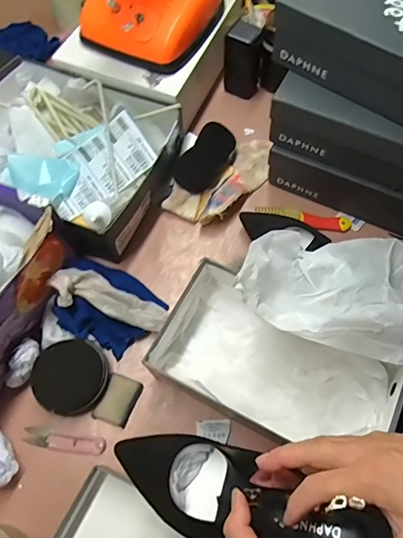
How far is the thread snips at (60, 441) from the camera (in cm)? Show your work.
Edge pixels: (25, 434), (106, 449)
Real size ≈ 10.3 cm
Size in pixels = √((106 − 25)² + (449 − 434)²) = 82 px
Focal length ≈ 430 px
Distance = focal length × real size / size in pixels = 430 × 10.3 / 82 = 54.0 cm
